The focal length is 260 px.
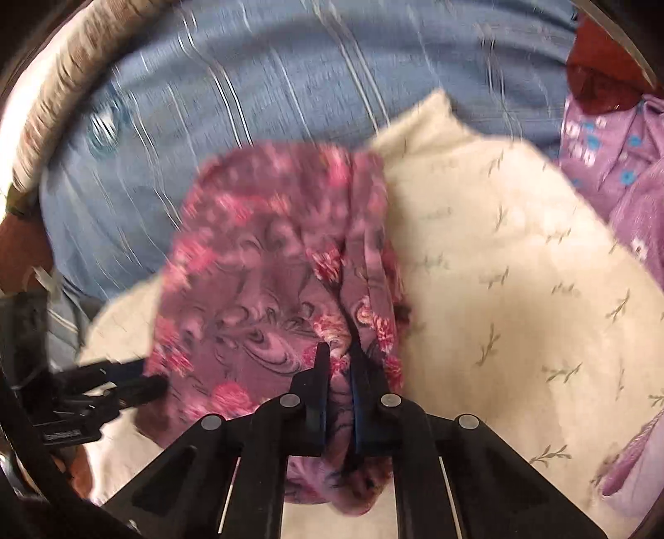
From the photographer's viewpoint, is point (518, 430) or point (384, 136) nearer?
point (518, 430)

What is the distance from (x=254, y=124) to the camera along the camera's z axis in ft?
0.811

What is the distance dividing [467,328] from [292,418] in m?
0.114

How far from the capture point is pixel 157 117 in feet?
0.783

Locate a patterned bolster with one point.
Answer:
(54, 120)

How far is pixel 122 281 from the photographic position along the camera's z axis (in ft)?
1.306

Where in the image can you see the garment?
[266,274]

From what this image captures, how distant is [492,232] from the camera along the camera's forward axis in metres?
0.160

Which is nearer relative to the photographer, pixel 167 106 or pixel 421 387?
pixel 421 387

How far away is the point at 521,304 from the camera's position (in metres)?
0.130

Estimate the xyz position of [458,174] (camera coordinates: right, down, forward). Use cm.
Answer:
(10.9, -9.3, 19.2)

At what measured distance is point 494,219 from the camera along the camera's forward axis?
6.36 inches

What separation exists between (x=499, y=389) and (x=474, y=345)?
0.031 m

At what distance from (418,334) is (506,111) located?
0.274 meters

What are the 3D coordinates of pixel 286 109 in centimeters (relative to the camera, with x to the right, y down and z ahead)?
(-5.5, -19.2, 23.5)

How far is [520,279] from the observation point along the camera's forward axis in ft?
0.455

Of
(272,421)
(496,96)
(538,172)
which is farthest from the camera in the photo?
(496,96)

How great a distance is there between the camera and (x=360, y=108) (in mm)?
224

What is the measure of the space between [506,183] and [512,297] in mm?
93
